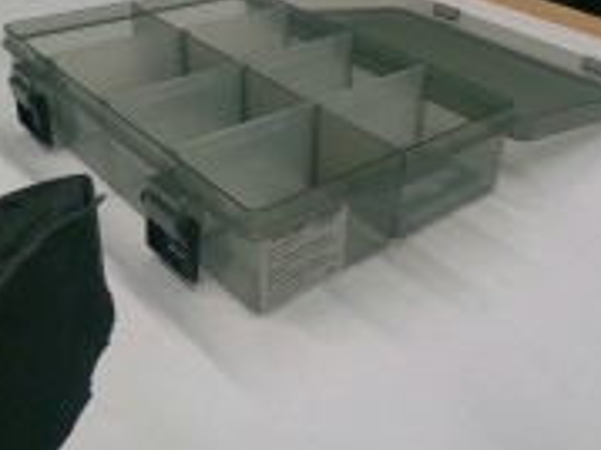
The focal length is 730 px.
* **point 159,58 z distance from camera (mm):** 339
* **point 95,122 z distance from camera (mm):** 280
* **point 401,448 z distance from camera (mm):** 202
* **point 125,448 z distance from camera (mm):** 201
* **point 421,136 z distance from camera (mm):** 331
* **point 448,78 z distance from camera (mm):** 304
